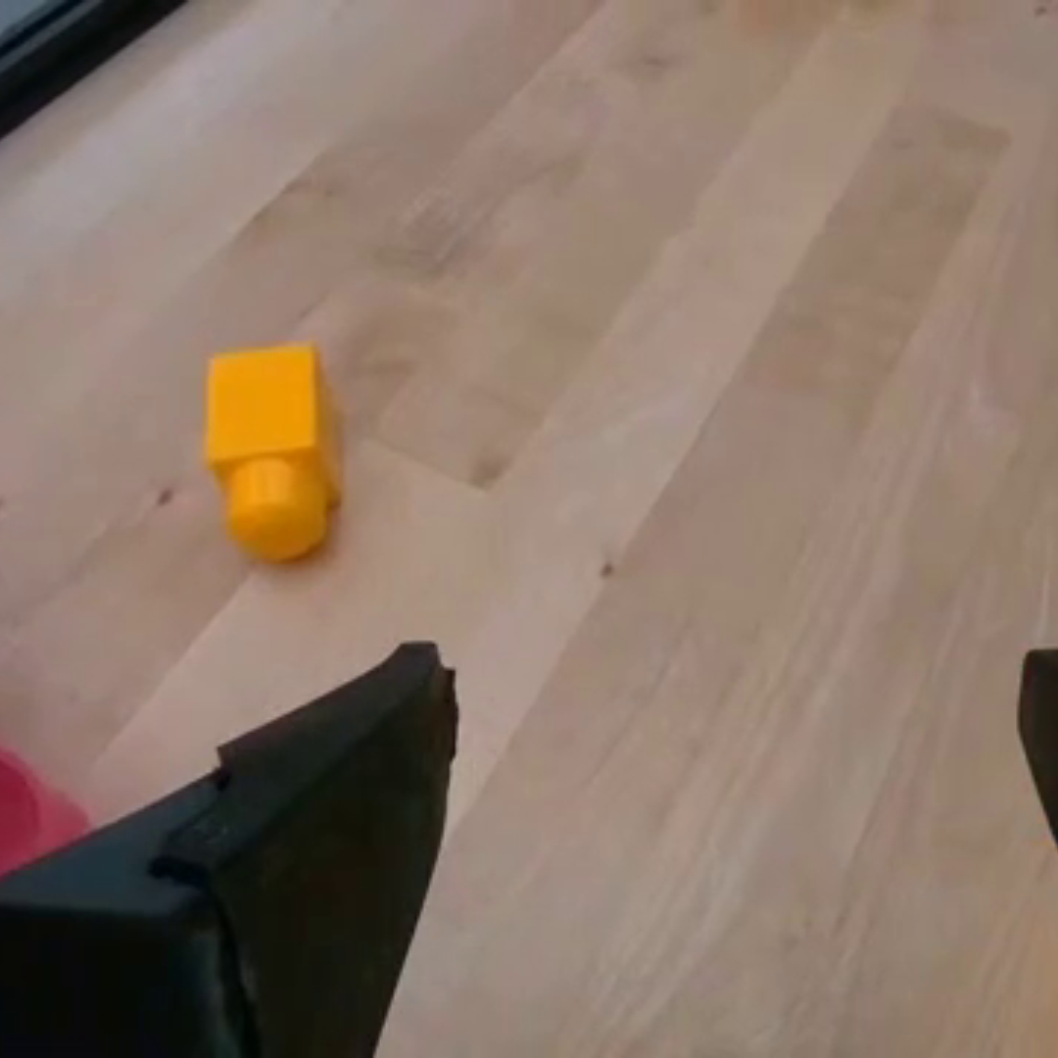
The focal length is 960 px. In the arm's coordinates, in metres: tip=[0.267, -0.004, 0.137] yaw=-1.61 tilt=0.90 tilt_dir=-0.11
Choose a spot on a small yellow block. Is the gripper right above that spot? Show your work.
Small yellow block: at (265, 442)
Where the gripper would land: (638, 928)
Error right in the image ~ -0.109 m
Error up in the image ~ 0.123 m
Image right, in the arm's axes = (cos(yaw), sin(yaw)) = (cos(-1.61), sin(-1.61)) = (-0.039, -0.999)
Image up, in the arm's axes = (-sin(yaw), cos(yaw)) = (0.999, -0.039)
Move = error right * image right + error up * image up = -0.109 * (-0.039, -0.999) + 0.123 * (0.999, -0.039) = (0.127, 0.104) m
Target = tip + move = (0.267, -0.004) + (0.127, 0.104) = (0.394, 0.100) m
Length of the move = sqrt(0.127**2 + 0.104**2) = 0.164 m
Lined up (within 0.02 m)? 0.164 >= 0.02, so no
